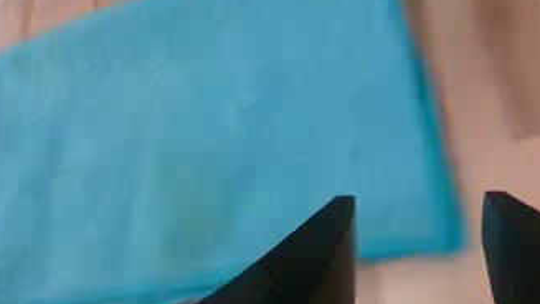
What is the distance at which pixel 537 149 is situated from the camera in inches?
6.79

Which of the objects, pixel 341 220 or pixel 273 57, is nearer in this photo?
pixel 341 220

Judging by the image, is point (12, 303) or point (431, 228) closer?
point (431, 228)

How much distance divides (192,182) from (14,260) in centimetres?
9.7

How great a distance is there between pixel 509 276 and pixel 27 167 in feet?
0.834

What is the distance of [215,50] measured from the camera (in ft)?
0.827

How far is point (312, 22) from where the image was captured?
23.2 cm

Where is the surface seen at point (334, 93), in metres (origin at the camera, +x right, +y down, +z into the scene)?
(0.027, -0.024, 0.217)

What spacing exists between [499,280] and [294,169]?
13.0cm

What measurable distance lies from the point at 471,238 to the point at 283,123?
90 millimetres

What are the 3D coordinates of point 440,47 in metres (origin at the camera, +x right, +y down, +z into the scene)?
(0.066, -0.041, 0.200)

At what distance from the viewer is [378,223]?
0.629ft

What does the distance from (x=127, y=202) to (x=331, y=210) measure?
169 millimetres

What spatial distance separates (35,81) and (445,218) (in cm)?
22.5

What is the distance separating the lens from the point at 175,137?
24.8 centimetres

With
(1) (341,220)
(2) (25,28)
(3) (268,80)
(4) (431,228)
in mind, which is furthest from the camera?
(2) (25,28)

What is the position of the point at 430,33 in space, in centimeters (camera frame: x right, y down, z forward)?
(6.4, -4.7, 20.4)

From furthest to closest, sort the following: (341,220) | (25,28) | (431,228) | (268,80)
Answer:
1. (25,28)
2. (268,80)
3. (431,228)
4. (341,220)

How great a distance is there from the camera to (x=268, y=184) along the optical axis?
0.219m

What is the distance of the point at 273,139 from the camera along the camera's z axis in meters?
0.224

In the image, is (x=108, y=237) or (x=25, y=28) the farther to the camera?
(x=25, y=28)

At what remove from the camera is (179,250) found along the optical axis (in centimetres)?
22.9

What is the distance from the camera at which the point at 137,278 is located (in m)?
0.234
